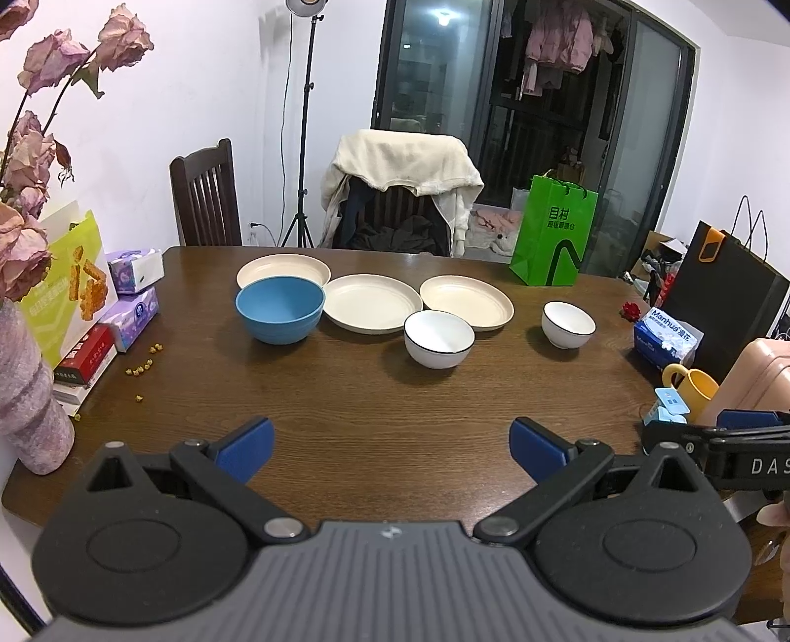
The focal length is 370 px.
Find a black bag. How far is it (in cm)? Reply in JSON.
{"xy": [711, 291], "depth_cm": 56.9}
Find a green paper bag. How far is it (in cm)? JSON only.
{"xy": [558, 210], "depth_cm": 79.5}
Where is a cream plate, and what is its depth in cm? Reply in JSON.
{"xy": [464, 297], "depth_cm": 78.4}
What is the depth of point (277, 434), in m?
0.447
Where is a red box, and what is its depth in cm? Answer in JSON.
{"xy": [99, 337], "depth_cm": 45.0}
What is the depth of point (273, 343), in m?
0.563
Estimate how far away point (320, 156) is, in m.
1.841
